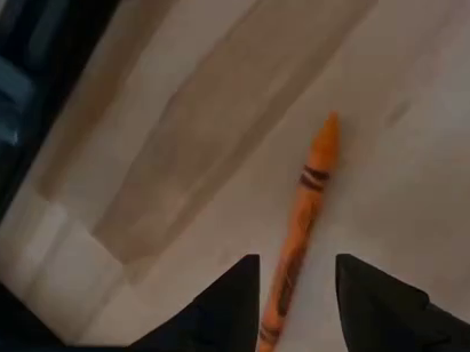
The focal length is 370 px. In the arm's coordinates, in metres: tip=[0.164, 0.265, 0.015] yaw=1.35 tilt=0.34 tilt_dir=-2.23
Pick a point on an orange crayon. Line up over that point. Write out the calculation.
Orange crayon: pixel (300, 230)
Going straight down, the gripper lands at: (318, 252)
Offset right in the image ≈ -0.006 m
Offset up in the image ≈ 0.009 m
Image right, in the arm's axes = (cos(yaw), sin(yaw)) = (cos(1.35), sin(1.35)) = (0.219, 0.976)
Image up, in the arm's axes = (-sin(yaw), cos(yaw)) = (-0.976, 0.219)
Move = offset right × image right + offset up × image up = -0.006 × (0.219, 0.976) + 0.009 × (-0.976, 0.219) = (-0.010, -0.004) m
Goal = tip + move = (0.164, 0.265) + (-0.010, -0.004) = (0.154, 0.261) m
Distance to move = √((-0.010)² + (-0.004)²) = 0.011 m
Lined up to begin with (within 0.02 m)? 0.011 < 0.02, so yes
